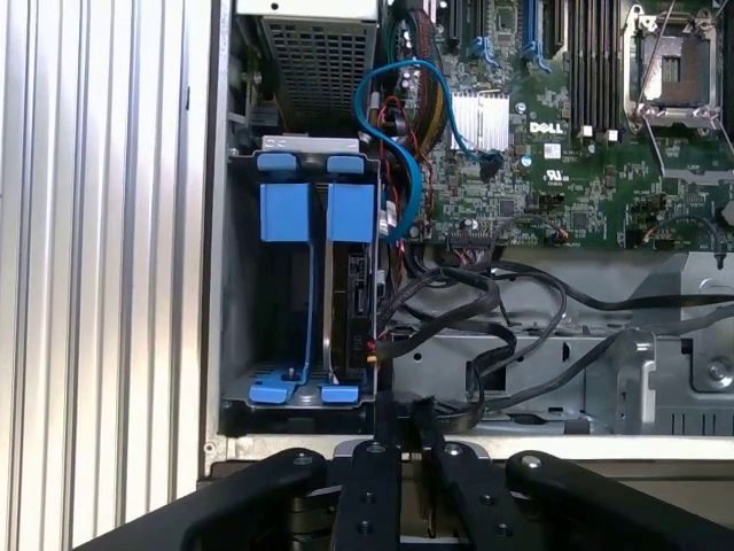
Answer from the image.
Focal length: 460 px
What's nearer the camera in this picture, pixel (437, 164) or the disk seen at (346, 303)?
The disk seen at (346, 303)
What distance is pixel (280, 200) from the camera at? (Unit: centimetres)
20.5 centimetres
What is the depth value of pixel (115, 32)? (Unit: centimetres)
35.1 centimetres
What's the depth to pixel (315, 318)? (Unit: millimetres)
243 millimetres
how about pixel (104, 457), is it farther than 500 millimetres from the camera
No
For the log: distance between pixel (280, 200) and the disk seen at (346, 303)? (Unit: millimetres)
56 millimetres
